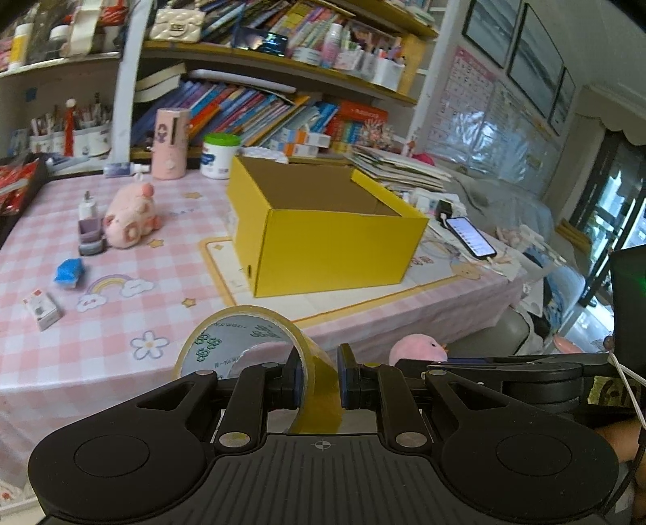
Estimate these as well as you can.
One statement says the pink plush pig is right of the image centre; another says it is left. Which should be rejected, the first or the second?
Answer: The first
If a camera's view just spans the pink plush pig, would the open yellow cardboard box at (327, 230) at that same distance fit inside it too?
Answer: No
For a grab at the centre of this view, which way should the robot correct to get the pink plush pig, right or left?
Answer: Left
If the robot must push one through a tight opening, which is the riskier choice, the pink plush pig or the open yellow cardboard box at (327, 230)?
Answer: The open yellow cardboard box
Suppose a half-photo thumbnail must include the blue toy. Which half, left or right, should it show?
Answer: Left
